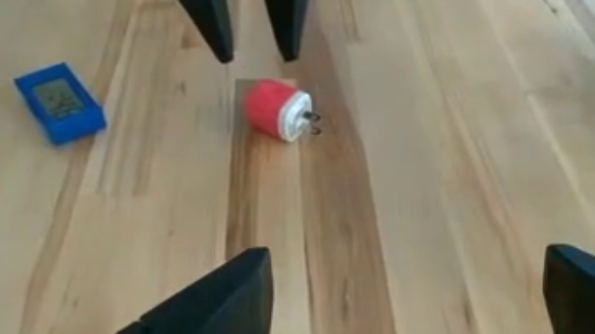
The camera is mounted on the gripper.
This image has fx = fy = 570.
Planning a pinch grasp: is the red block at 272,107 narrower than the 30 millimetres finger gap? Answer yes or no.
no
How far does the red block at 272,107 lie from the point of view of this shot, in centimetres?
36.3 centimetres
